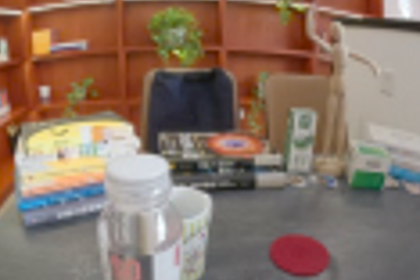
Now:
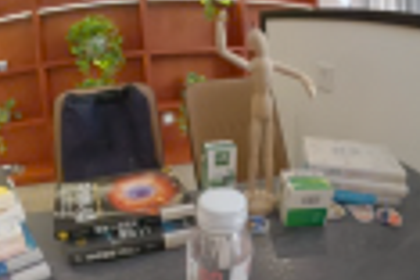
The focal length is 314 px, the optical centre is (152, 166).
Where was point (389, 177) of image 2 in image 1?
out of view
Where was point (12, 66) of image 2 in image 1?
[93, 47]
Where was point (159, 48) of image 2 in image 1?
[236, 45]
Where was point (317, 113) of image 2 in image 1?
[379, 114]
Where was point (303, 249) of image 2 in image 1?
[366, 203]
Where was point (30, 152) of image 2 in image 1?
hidden
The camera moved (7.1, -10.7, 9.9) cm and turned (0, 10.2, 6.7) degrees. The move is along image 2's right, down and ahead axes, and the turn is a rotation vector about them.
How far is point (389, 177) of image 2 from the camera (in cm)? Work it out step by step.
Match in image 1: out of view, so can't triangulate
Estimated depth: about 49.9 cm
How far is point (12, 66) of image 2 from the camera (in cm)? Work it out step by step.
Match in image 1: (93, 47)
Lens distortion: too large to triangulate
Estimated depth: about 226.4 cm
